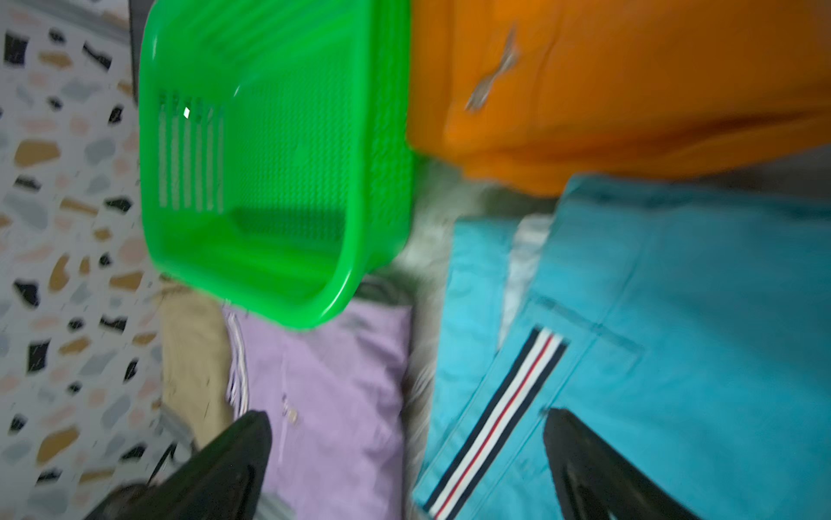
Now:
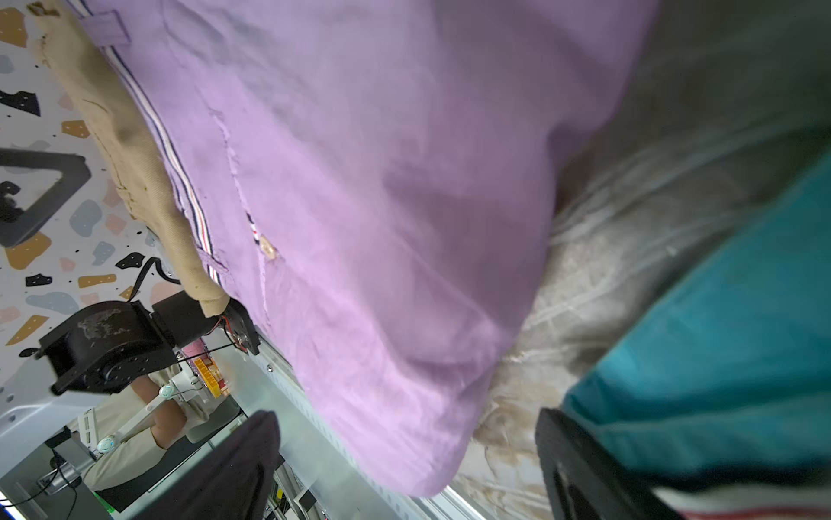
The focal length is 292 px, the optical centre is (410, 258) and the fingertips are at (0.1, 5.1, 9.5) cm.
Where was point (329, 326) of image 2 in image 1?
[326, 453]
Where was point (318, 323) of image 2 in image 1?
[319, 454]
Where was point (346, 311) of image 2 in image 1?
[336, 440]
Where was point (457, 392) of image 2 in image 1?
[380, 465]
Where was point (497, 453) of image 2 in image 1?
out of view
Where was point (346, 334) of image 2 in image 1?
[335, 454]
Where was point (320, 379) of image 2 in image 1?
[316, 496]
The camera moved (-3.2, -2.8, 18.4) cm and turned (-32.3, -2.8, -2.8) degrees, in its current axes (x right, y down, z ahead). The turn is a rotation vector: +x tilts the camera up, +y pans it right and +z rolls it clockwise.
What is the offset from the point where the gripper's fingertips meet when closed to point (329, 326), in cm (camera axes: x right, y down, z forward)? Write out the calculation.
Match in image 1: (326, 453)
Lens distortion: small, but non-square pixels can throw off triangulation
Depth by eye ≈ 13.5 cm
Right of the camera ≈ -3.7 cm
Down from the camera ≈ 2.9 cm
From the fingertips = (right, down, depth) - fingertips = (-3.7, 2.9, 13.5) - (0.1, 5.1, 9.5) = (-3.8, -2.2, 4.0) cm
Is that point where the fingertips would close? no
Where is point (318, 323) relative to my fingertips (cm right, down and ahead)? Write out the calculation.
Match in image 1: (319, 454)
Lens distortion: small, but non-square pixels can throw off triangulation
Depth by eye ≈ 14.3 cm
Right of the camera ≈ -4.5 cm
Down from the camera ≈ 3.0 cm
From the fingertips = (right, down, depth) - fingertips = (-4.5, 3.0, 14.3) - (0.1, 5.1, 9.5) = (-4.6, -2.1, 4.8) cm
Is that point where the fingertips would close? no
